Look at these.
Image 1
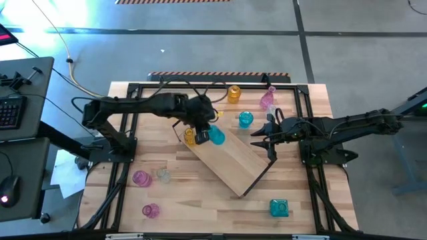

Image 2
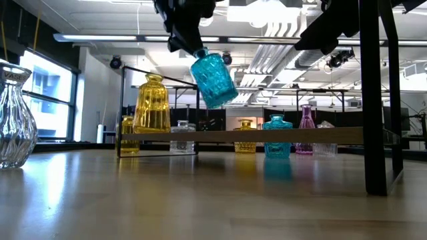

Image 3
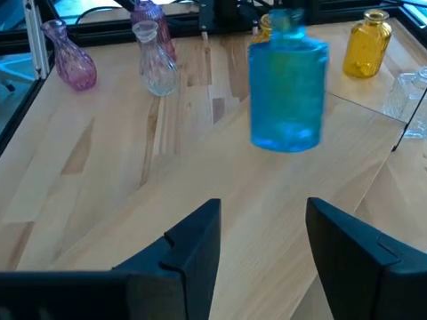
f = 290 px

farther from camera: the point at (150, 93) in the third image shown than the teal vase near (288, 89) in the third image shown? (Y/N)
Y
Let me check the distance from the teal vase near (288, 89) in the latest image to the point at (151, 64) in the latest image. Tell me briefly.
Straight line: 302 mm.
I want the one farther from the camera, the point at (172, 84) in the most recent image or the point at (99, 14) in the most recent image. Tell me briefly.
The point at (99, 14) in the most recent image lies farther out.
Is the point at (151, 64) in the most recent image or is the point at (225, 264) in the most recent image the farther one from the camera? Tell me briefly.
My answer is the point at (151, 64) in the most recent image.
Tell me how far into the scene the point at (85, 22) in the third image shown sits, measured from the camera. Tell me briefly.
I'd estimate 720 mm.
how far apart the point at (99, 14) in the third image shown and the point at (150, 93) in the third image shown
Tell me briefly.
roughly 384 mm
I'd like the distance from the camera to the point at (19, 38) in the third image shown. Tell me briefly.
About 666 mm from the camera.
